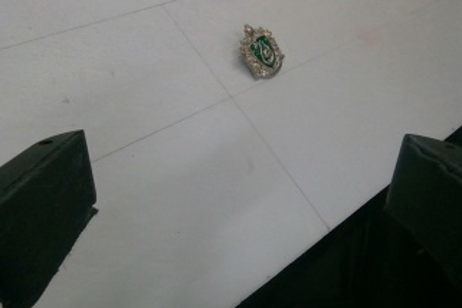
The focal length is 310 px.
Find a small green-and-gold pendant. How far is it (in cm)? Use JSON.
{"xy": [261, 52], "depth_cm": 22.3}
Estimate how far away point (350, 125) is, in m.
0.229
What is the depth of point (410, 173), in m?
0.079
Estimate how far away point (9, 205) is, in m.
0.060
